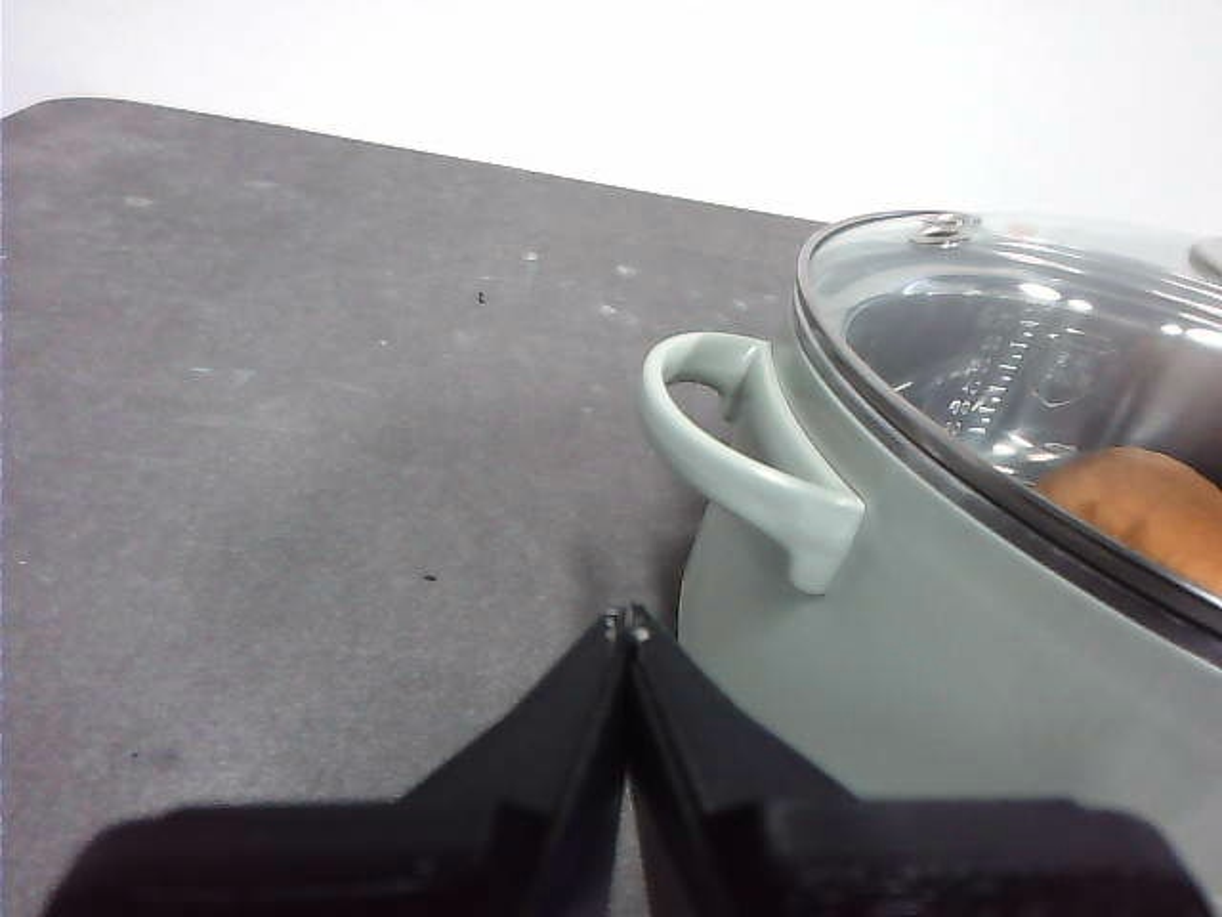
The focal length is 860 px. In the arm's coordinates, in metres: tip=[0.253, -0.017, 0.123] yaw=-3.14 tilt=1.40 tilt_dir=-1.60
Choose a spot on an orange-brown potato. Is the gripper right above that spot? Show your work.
Orange-brown potato: pixel (1146, 505)
Where the gripper would land: below the image
Gap right in the image ~ 0.145 m
Gap up in the image ~ 0.095 m
Image right, in the arm's axes = (cos(yaw), sin(yaw)) = (cos(-3.14), sin(-3.14)) = (-1.000, -0.002)
Image up, in the arm's axes = (-sin(yaw), cos(yaw)) = (0.002, -1.000)
Move = gap right * image right + gap up * image up = 0.145 * (-1.000, -0.002) + 0.095 * (0.002, -1.000) = (-0.145, -0.095) m
Target = tip + move = (0.253, -0.017) + (-0.145, -0.095) = (0.108, -0.112) m
Length of the move = sqrt((-0.145)**2 + (-0.095)**2) = 0.173 m
Lined up (within 0.02 m)? 0.173 >= 0.02, so no
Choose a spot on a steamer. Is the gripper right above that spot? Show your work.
Steamer: pixel (917, 633)
Where the gripper would land: below the image
Gap right in the image ~ 0.066 m
Gap up in the image ~ 0.038 m
Image right, in the arm's axes = (cos(yaw), sin(yaw)) = (cos(-3.14), sin(-3.14)) = (-1.000, -0.002)
Image up, in the arm's axes = (-sin(yaw), cos(yaw)) = (0.002, -1.000)
Move = gap right * image right + gap up * image up = 0.066 * (-1.000, -0.002) + 0.038 * (0.002, -1.000) = (-0.066, -0.038) m
Target = tip + move = (0.253, -0.017) + (-0.066, -0.038) = (0.187, -0.055) m
Length of the move = sqrt((-0.066)**2 + (-0.038)**2) = 0.076 m
Lined up (within 0.02 m)? 0.076 >= 0.02, so no
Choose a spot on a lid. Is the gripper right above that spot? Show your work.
Lid: pixel (1032, 365)
Where the gripper would land: below the image
Gap right in the image ~ 0.152 m
Gap up in the image ~ 0.189 m
Image right, in the arm's axes = (cos(yaw), sin(yaw)) = (cos(-3.14), sin(-3.14)) = (-1.000, -0.002)
Image up, in the arm's axes = (-sin(yaw), cos(yaw)) = (0.002, -1.000)
Move = gap right * image right + gap up * image up = 0.152 * (-1.000, -0.002) + 0.189 * (0.002, -1.000) = (-0.152, -0.189) m
Target = tip + move = (0.253, -0.017) + (-0.152, -0.189) = (0.101, -0.206) m
Length of the move = sqrt((-0.152)**2 + (-0.189)**2) = 0.243 m
Lined up (within 0.02 m)? 0.243 >= 0.02, so no
